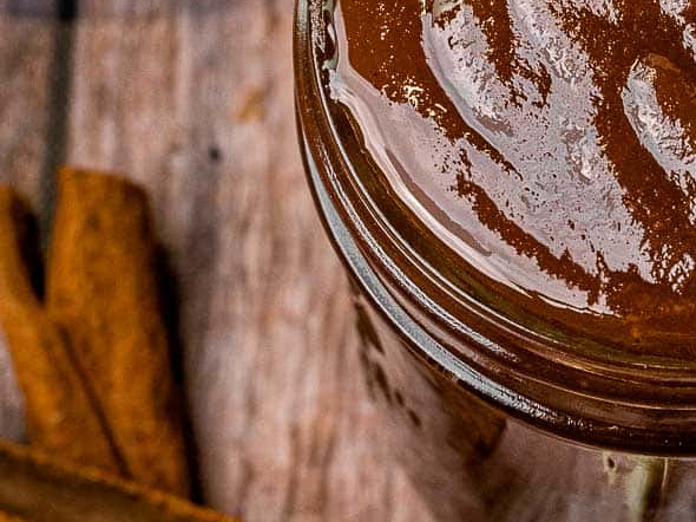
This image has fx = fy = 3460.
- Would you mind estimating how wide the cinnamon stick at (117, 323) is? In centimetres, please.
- 1.1 centimetres.
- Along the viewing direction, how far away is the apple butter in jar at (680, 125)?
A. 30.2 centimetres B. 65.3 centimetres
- A. 30.2 centimetres
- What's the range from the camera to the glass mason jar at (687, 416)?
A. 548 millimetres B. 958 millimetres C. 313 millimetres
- C. 313 millimetres
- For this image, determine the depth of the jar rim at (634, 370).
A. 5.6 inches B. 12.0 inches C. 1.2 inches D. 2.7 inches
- B. 12.0 inches
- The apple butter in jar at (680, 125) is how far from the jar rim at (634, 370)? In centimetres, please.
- 2.2 centimetres.
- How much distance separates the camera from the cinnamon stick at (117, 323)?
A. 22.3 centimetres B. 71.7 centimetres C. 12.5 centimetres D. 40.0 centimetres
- D. 40.0 centimetres
